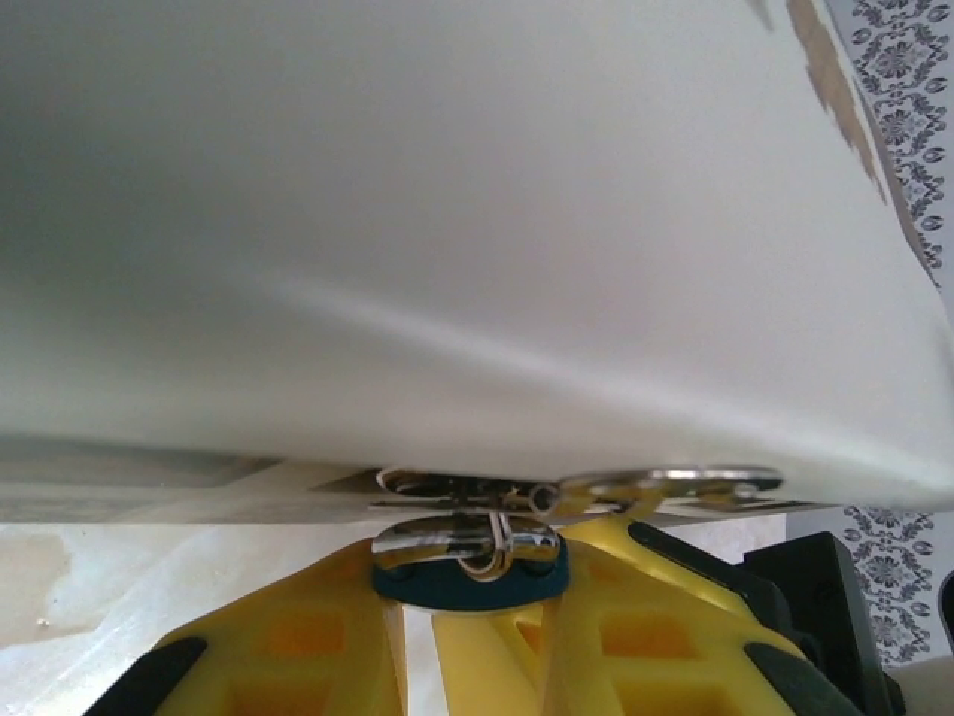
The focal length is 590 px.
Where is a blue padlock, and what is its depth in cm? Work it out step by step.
Pixel: (447, 585)
Edge pixels: (374, 557), (568, 557)
Size in pixels = 568 - 374 = 194 px
True size ~ 2.6 cm
Depth = focal length * true size / size in pixels = 590 * 2.6 / 194 = 7.9 cm
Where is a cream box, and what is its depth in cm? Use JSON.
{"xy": [447, 223], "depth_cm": 4.2}
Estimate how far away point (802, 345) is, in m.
0.07
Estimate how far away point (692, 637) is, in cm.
6.5
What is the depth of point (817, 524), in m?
0.59
